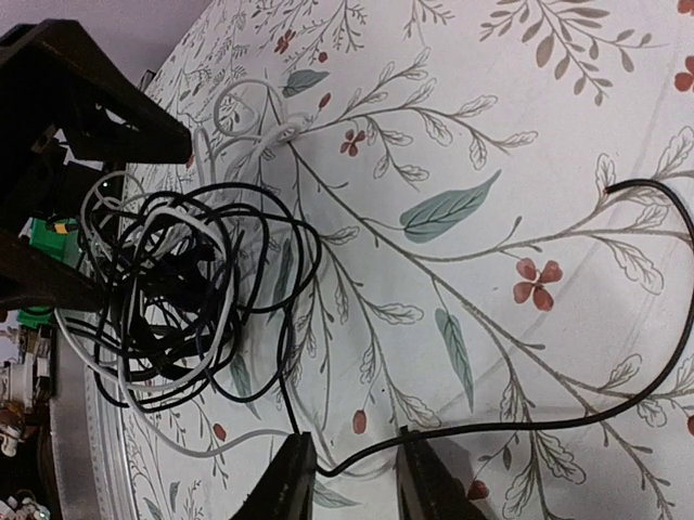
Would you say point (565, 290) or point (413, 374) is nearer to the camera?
point (565, 290)

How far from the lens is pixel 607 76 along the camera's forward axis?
8.1 cm

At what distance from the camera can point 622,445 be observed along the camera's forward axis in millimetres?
63

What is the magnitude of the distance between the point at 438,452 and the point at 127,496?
28.5 cm

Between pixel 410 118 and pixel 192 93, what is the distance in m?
0.234

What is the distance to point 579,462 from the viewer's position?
0.225ft

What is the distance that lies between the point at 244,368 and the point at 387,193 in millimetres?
96

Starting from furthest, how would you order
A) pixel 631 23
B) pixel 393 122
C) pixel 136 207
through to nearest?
pixel 136 207 → pixel 393 122 → pixel 631 23

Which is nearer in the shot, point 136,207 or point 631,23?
point 631,23

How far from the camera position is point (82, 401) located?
0.336 metres

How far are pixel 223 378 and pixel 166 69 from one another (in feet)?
1.265

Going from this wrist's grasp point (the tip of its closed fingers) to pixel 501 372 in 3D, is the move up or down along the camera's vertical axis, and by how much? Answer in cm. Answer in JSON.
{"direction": "up", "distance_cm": 2.2}

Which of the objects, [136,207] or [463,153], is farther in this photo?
[136,207]

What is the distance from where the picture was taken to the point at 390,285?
11.5 cm

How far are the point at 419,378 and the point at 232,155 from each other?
0.519 feet

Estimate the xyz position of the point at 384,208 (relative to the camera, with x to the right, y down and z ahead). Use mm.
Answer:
(12, -16, 123)

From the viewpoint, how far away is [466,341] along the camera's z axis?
3.77 inches

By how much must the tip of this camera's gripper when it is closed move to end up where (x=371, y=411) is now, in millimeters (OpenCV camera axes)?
(6, -4, 16)

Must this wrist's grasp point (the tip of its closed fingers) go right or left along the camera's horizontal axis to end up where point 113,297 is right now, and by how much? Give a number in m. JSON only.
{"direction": "left", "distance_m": 0.082}

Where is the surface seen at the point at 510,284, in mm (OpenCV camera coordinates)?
(43, 7, 91)

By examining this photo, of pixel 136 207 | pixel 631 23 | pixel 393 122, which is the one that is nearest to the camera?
pixel 631 23

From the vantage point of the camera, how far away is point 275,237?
0.156 m

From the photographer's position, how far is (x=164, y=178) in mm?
265

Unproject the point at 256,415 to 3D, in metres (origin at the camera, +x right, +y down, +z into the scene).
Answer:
(-0.038, 0.066, 0.142)

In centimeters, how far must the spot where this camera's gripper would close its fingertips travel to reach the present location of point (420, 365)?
3.0

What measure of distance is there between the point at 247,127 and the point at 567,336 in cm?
18.5

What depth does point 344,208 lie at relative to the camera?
13.5cm
